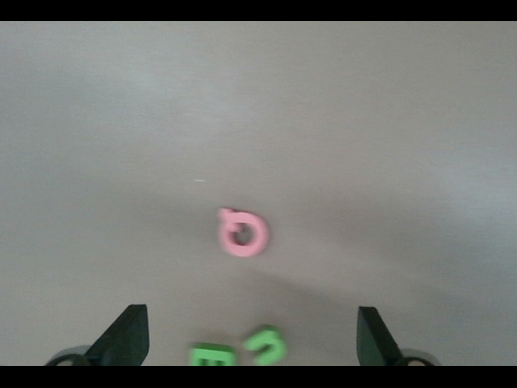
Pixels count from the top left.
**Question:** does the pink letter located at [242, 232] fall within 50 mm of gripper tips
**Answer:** No

